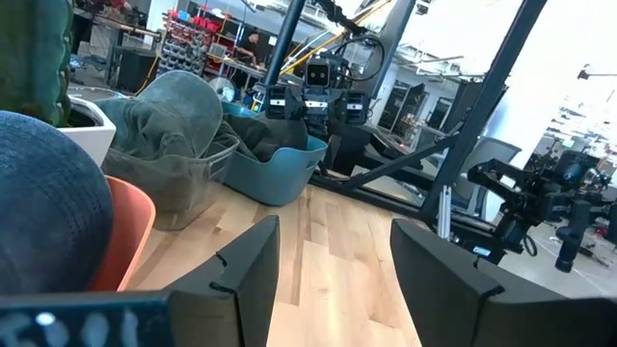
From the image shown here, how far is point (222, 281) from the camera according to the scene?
0.062m

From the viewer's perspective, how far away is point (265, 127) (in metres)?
0.518

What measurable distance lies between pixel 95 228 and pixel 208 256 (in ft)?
0.447

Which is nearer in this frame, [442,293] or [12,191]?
[442,293]

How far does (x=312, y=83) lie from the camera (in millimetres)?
522

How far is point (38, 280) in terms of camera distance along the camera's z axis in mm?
163

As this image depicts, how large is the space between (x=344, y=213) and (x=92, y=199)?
1.223 ft

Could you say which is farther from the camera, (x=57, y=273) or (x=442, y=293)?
(x=57, y=273)

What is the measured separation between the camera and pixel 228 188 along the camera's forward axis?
0.461m

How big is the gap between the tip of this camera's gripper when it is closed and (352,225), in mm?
383

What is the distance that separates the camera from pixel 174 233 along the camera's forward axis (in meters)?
0.335

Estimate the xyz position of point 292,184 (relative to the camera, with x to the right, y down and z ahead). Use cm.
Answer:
(-2.8, 1.2, 47.3)

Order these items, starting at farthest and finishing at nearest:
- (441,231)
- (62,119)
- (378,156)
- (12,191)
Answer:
1. (378,156)
2. (441,231)
3. (62,119)
4. (12,191)

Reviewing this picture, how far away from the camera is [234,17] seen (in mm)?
3219

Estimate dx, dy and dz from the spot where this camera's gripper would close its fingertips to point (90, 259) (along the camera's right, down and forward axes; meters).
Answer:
(-0.151, 0.034, 0.087)

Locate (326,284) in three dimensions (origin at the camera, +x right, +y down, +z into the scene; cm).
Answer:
(1.7, 11.8, 34.2)

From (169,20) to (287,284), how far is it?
3580 mm

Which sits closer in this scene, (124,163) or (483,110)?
(124,163)

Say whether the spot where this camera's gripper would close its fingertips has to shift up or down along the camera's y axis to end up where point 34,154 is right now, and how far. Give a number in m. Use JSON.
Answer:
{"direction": "up", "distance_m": 0.031}

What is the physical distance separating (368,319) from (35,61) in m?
0.361

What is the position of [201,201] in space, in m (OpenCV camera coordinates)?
(-0.130, 0.030, 0.372)

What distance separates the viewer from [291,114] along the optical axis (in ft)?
1.650

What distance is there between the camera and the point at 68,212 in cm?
18.2

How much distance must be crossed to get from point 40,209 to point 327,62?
444 mm

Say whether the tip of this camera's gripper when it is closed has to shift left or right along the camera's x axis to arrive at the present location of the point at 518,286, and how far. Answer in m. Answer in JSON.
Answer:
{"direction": "right", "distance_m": 0.031}

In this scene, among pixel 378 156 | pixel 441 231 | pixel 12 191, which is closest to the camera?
pixel 12 191

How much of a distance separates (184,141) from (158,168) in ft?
0.176
